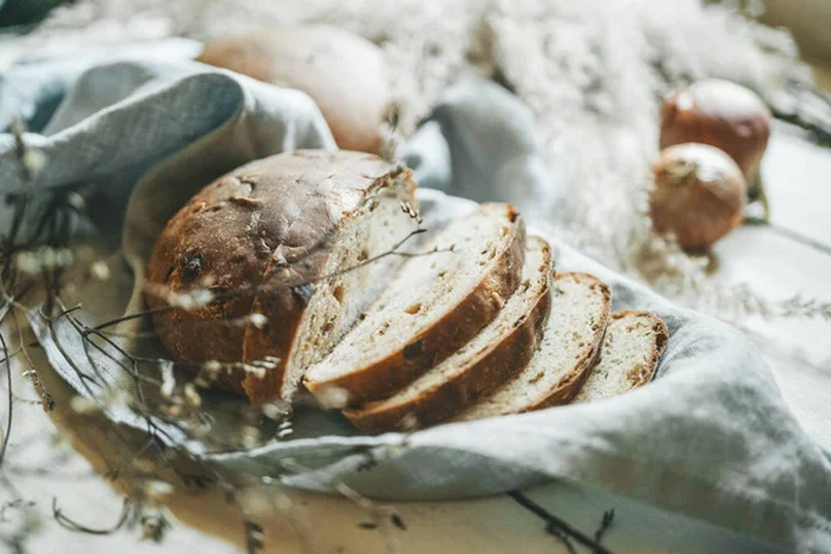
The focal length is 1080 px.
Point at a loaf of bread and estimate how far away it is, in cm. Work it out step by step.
Location: (382, 309)
Endpoints: (154, 251), (657, 359)
Size in pixels = sqrt((657 - 154)^2 + (359 - 251)^2) = 514 px
Physical size: about 25.3 cm
Depth = focal length * physical size / size in pixels = 1080 * 25.3 / 514 = 53.2 cm
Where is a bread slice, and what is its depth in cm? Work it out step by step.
Location: (427, 309)
Endpoints: (322, 403), (521, 220)
Size in pixels = sqrt((521 - 322)^2 + (403 - 220)^2) = 270 px
Physical size: about 13.4 cm
Depth = focal length * physical size / size in pixels = 1080 * 13.4 / 270 = 53.6 cm
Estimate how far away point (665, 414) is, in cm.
47.0
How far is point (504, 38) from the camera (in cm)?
76.0
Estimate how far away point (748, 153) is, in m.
0.780
